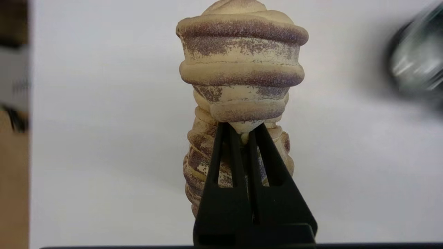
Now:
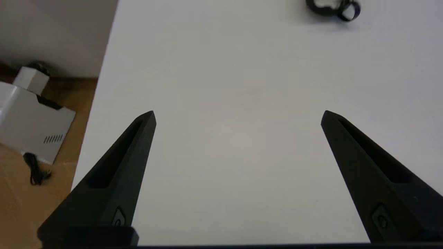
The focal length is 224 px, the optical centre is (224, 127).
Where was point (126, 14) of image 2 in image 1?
[51, 31]
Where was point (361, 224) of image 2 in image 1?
out of view
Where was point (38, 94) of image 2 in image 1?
out of view
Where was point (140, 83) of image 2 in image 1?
[93, 169]
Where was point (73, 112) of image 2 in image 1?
hidden
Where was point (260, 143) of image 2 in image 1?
out of view
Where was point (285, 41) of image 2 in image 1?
[317, 131]
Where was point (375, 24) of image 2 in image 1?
out of view
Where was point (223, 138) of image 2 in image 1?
out of view
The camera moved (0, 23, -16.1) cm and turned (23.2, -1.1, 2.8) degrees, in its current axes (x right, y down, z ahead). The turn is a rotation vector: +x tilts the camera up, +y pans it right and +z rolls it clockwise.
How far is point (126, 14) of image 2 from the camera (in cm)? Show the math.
Match in image 1: (51, 31)
Lens distortion: small
Corrected for the turn = (51, 31) rotated by (-23.2, 1.1, -2.8) degrees = (68, 135)
Shift in y = 135 − 14 = 121 px
Pixels from centre = 135 − 127 = 8 px
Depth = (focal length × move down − pixels from centre × move ahead) / shift = (224 × 23 − 8 × (-16.1)) / 121 = (5152 − (-128.8)) / 121 = 5280.8 / 121 = 43.6 cm
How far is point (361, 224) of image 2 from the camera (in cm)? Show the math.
Match in image 1: out of view, so can't triangulate
Depth by eye ≈ 27.4 cm
